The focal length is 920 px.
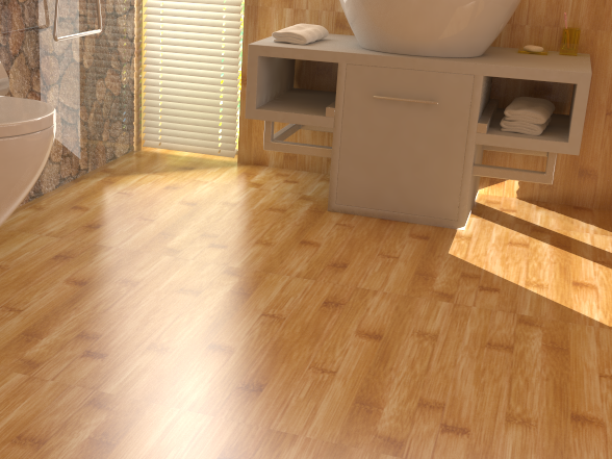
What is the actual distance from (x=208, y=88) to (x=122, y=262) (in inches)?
52.5

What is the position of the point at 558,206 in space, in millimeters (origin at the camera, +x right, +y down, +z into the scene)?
(947, -87, 3575)

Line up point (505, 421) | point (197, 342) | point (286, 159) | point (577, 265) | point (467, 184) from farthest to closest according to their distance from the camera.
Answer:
1. point (286, 159)
2. point (467, 184)
3. point (577, 265)
4. point (197, 342)
5. point (505, 421)

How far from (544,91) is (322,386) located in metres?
1.87

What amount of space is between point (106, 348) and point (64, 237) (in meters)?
0.81

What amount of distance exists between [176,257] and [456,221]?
3.32 feet

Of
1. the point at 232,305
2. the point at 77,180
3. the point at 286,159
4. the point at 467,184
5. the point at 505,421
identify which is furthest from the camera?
the point at 286,159

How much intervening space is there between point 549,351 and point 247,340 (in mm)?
747

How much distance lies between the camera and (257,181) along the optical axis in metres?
3.65

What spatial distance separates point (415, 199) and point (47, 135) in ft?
4.70

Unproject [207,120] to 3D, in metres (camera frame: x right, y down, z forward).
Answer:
(-0.42, -0.47, 3.91)

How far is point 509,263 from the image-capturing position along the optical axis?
9.63 ft

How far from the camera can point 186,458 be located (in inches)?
69.6

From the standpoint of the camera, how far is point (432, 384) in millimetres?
2135

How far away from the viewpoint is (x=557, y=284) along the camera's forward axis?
2.79 meters

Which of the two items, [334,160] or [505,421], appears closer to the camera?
[505,421]

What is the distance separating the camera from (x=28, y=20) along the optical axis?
2.99 m

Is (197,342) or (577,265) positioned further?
(577,265)

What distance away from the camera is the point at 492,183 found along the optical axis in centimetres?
366

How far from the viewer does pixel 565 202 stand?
3605mm

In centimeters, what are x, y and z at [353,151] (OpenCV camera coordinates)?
(16, -27, 324)

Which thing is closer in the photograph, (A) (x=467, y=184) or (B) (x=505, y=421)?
(B) (x=505, y=421)

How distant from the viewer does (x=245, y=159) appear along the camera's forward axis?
3.90 meters
